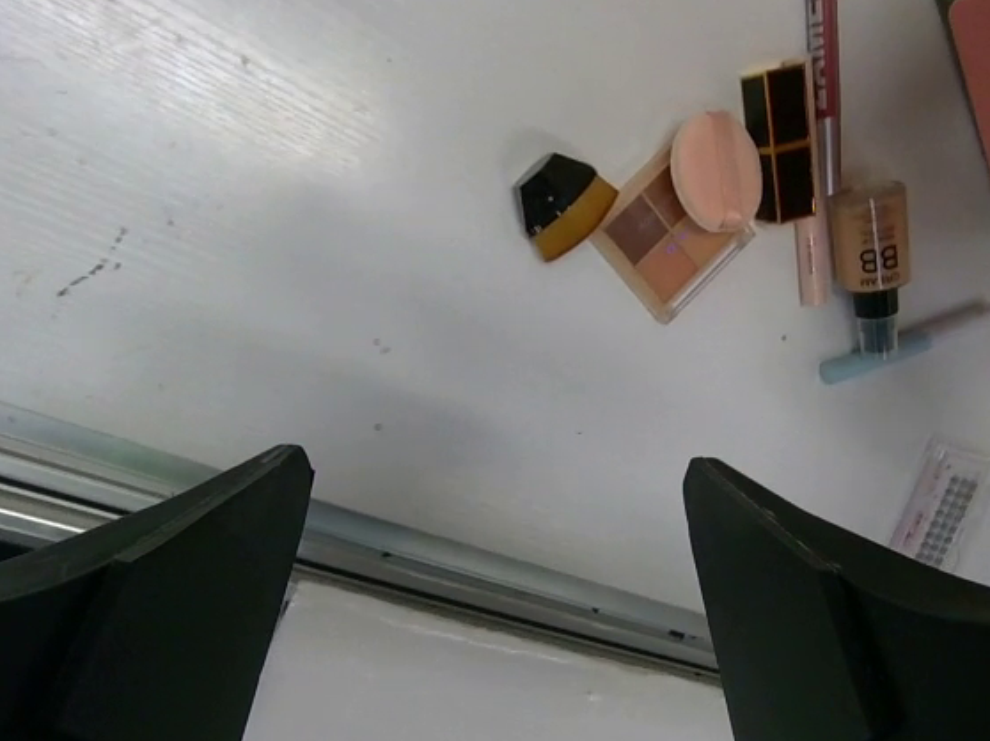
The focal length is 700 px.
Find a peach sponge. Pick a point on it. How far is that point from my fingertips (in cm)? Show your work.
Where the fingertips would meet: at (493, 465), depth ≈ 14.9 cm
Peach sponge: at (719, 169), depth ≈ 33.0 cm
Forward = object depth - fingertip depth = 33.0 - 14.9 = 18.1 cm
Right of the fingertips ≈ 10.0 cm
Down from the fingertips ≈ -12.1 cm
Distance = sqrt(forward^2 + right^2 + down^2) = sqrt(18.1^2 + 10.0^2 + (-12.1)^2) = 24.0 cm
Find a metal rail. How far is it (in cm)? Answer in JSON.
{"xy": [487, 566], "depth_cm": 38.4}
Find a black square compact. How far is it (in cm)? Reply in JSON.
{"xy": [779, 133], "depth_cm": 33.8}
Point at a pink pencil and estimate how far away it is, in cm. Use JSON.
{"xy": [822, 45], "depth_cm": 34.3}
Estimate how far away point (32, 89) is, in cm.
26.5
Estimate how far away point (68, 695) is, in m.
0.073
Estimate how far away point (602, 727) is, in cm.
42.6
